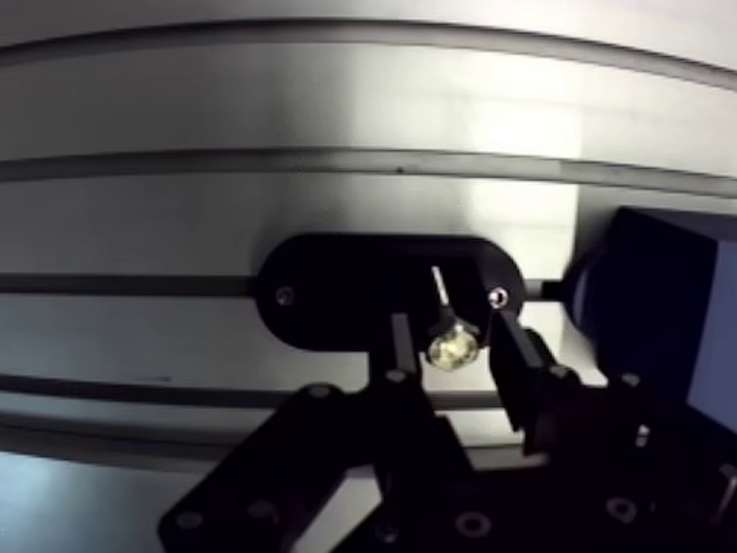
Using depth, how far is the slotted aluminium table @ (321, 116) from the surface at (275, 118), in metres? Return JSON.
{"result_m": 0.017}
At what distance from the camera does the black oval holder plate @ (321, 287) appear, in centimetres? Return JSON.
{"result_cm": 21.1}
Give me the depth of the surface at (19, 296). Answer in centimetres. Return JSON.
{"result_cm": 21.6}
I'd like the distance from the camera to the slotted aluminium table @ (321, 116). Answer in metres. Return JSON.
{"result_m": 0.205}
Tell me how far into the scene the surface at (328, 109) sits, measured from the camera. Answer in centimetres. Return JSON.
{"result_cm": 20.5}
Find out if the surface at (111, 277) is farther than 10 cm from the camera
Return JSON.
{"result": true}
